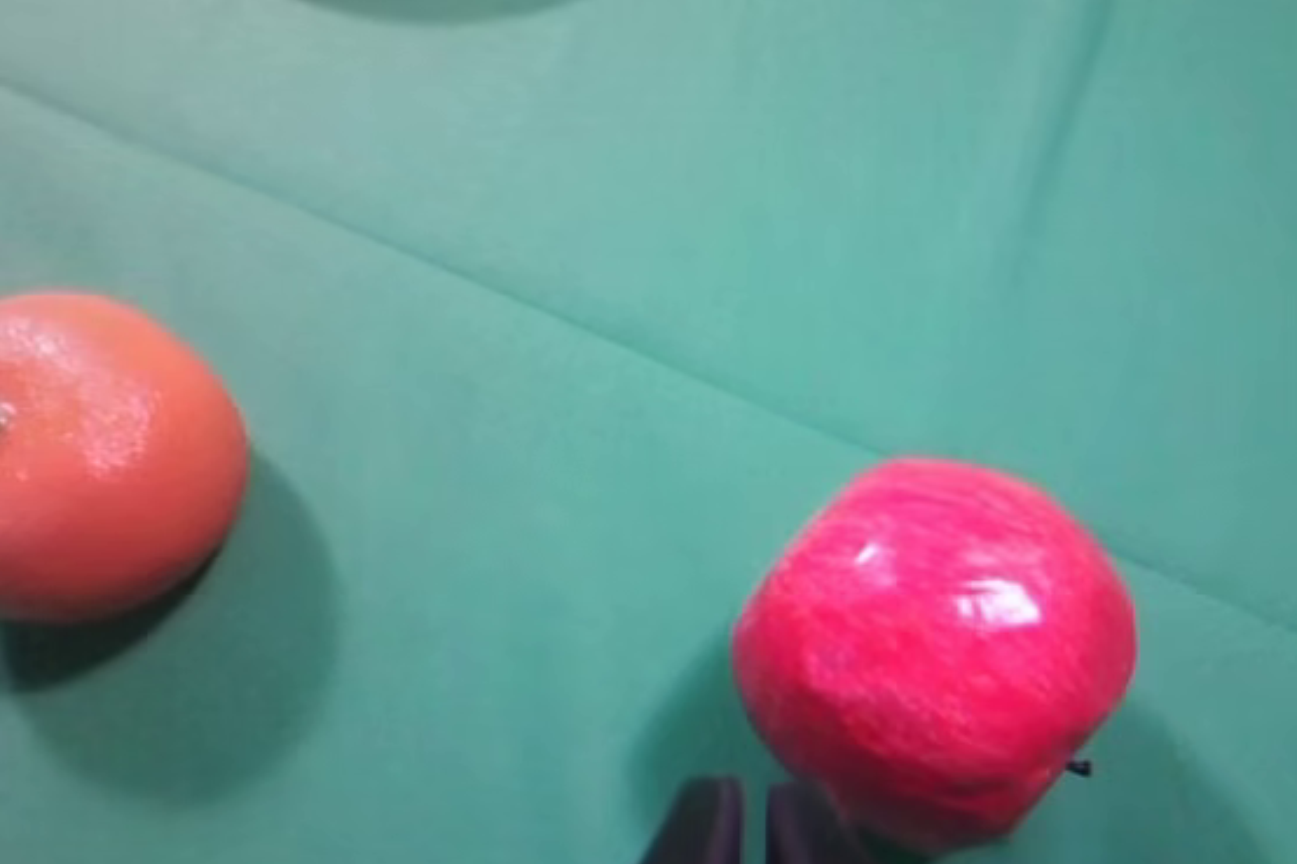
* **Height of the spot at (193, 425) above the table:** 35 mm.
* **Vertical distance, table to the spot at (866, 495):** 66 mm.
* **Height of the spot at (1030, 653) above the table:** 77 mm.
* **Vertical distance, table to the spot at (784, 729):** 55 mm.
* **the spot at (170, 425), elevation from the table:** 40 mm.
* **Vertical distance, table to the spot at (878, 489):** 66 mm.
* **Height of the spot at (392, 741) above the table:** 0 mm.
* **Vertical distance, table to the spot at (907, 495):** 69 mm.
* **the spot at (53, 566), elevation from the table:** 43 mm.
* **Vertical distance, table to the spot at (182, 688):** 0 mm.
